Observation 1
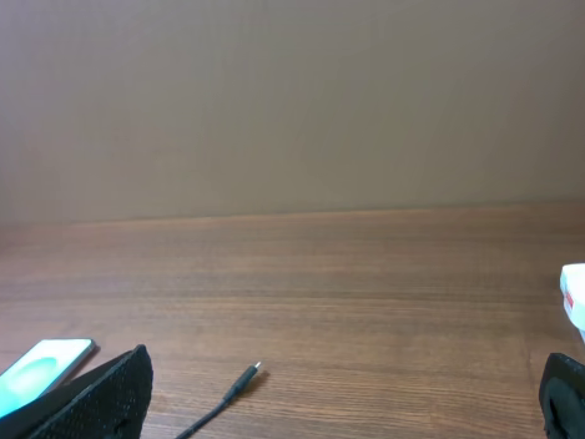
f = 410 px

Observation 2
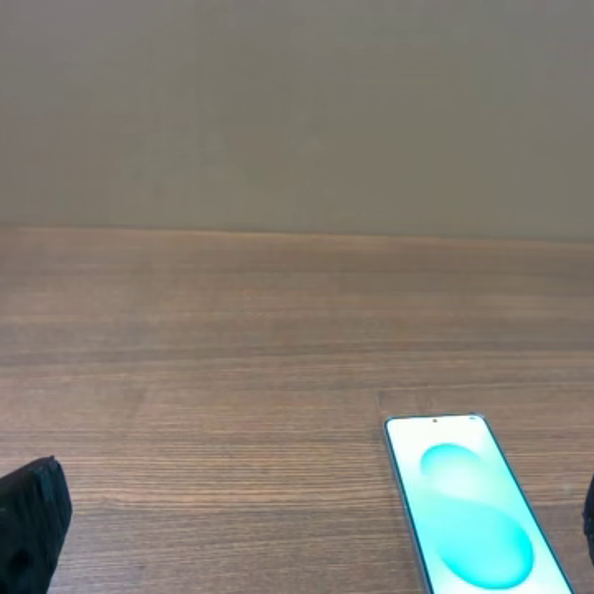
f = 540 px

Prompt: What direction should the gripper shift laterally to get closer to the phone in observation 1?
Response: left

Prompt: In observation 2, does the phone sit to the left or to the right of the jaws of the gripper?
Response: right

